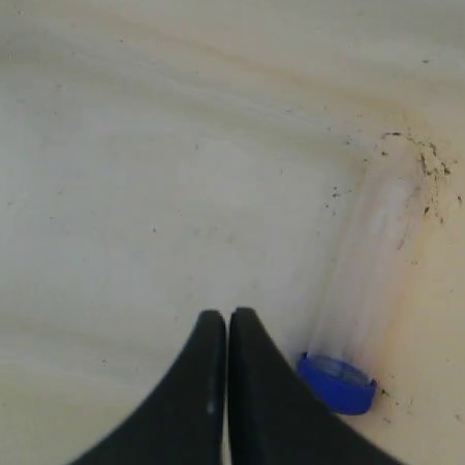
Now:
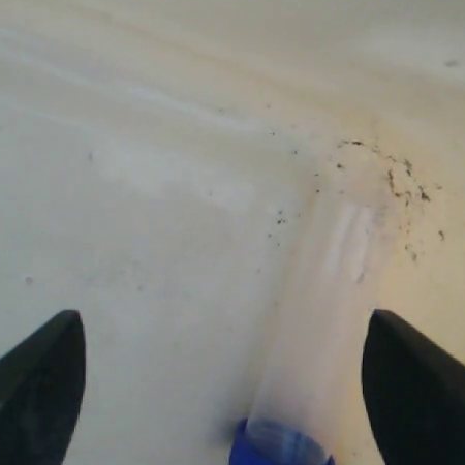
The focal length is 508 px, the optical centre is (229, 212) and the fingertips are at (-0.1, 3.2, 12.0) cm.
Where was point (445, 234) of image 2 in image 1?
[462, 198]
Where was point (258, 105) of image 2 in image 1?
[317, 107]
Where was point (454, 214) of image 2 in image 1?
out of view
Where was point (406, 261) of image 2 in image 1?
[436, 225]
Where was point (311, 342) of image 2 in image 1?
[357, 291]
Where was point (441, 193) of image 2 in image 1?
[457, 166]
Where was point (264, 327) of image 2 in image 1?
[322, 278]
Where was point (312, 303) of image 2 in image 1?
[360, 260]
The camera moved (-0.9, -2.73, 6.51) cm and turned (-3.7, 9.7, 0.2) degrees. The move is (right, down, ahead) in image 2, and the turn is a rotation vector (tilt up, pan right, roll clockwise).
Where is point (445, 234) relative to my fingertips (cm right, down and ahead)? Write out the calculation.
Match in image 1: (462, 198)
Lens distortion: small
With the camera's turn undone = (462, 198) rotated by (3.7, -9.7, -0.2) degrees = (365, 166)
Parallax in x = 365 - 445 = -80 px
Pixels from centre = 365 - 229 = 136 px
Depth = (focal length * move right - pixels from centre * move ahead) / parallax = (508 * (-0.9) - 136 * 6.51) / (-80) = (-457.2 - 885.36) / (-80) = -1342.56 / (-80) = 16.8 cm
Right of the camera = (x - centre x) * depth / focal length = (445 - 229) * 16.8 / 508 = 7.1 cm
Down from the camera = (y - centre y) * depth / focal length = (234 - 212) * 16.8 / 508 = 0.7 cm
From the fingertips = (right, down, depth) - fingertips = (7.1, 0.7, 16.8) - (-0.1, 3.2, 12.0) = (7.2, -2.5, 4.8) cm
Is that point where the fingertips would close? no
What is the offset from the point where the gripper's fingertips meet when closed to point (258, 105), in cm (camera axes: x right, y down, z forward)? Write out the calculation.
Match in image 1: (317, 107)
Lens distortion: small
With the camera's turn undone = (317, 107) rotated by (3.7, -9.7, -0.2) degrees = (230, 74)
Parallax in y = 74 - 105 = -31 px
Pixels from centre = 74 - 212 = -138 px
Depth = (focal length * move down - pixels from centre * move ahead) / parallax = (508 * (-2.73) - (-138) * 6.51) / (-31) = (-1386.84 - (-898.38)) / (-31) = -488.46 / (-31) = 15.8 cm
Right of the camera = (x - centre x) * depth / focal length = (258 - 229) * 15.8 / 508 = 0.9 cm
Down from the camera = (y - centre y) * depth / focal length = (105 - 212) * 15.8 / 508 = -3.3 cm
From the fingertips = (right, down, depth) - fingertips = (0.9, -3.3, 15.8) - (-0.1, 3.2, 12.0) = (1.0, -6.5, 3.8) cm
Is that point where the fingertips would close? no
